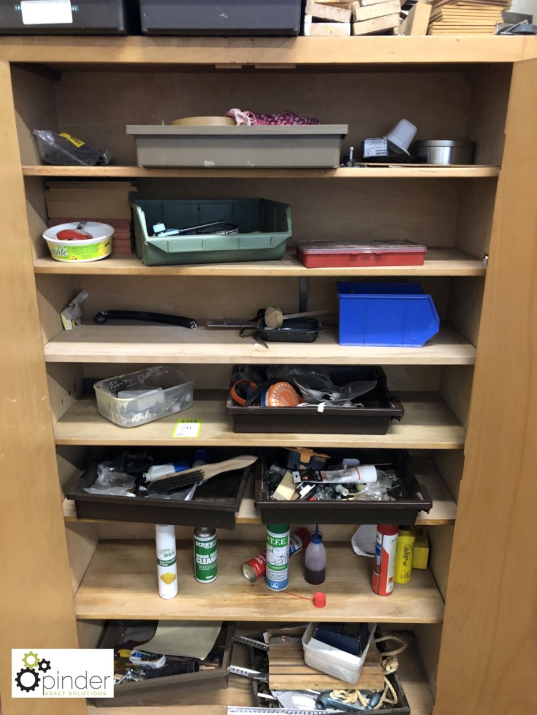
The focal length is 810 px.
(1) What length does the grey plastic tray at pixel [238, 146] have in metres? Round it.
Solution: 0.4
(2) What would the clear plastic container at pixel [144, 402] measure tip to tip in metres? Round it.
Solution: 0.2
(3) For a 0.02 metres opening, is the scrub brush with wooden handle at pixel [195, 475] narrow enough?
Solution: no
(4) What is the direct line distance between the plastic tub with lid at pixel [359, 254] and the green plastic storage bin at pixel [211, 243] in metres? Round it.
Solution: 0.3
